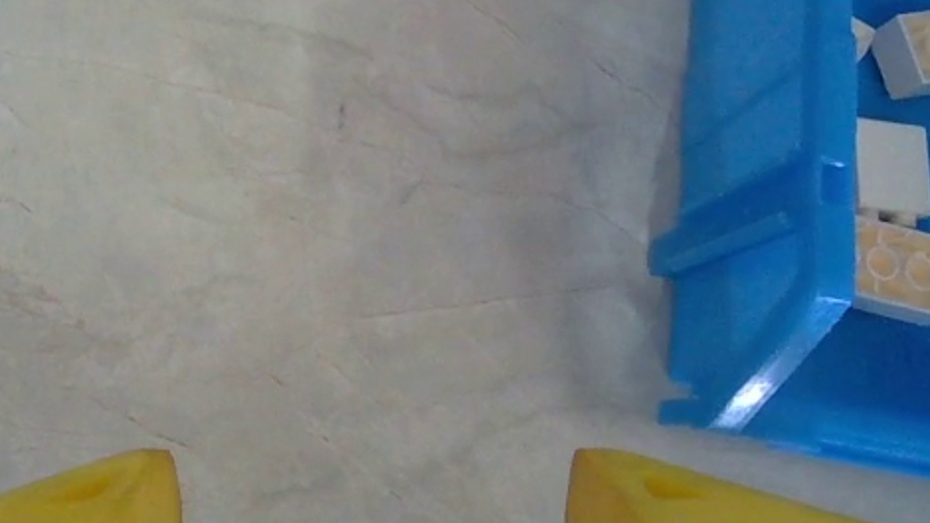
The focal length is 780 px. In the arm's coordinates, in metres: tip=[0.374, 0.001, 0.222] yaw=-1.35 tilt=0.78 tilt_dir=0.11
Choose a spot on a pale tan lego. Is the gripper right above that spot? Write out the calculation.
Pale tan lego: pixel (913, 274)
Where the gripper would land: (309, 466)
Error right in the picture ≈ 0.229 m
Error up in the picture ≈ 0.067 m
Picture right, in the arm's axes = (cos(yaw), sin(yaw)) = (cos(-1.35), sin(-1.35)) = (0.219, -0.976)
Picture up, in the arm's axes = (-sin(yaw), cos(yaw)) = (0.976, 0.219)
Move = error right · picture right + error up · picture up = 0.229 · (0.219, -0.976) + 0.067 · (0.976, 0.219) = (0.116, -0.209) m
Goal = tip + move = (0.374, 0.001) + (0.116, -0.209) = (0.490, -0.208) m
Length of the move = √(0.116² + (-0.209)²) = 0.239 m
Lined up (within 0.02 m)? 0.239 ≥ 0.02, so no
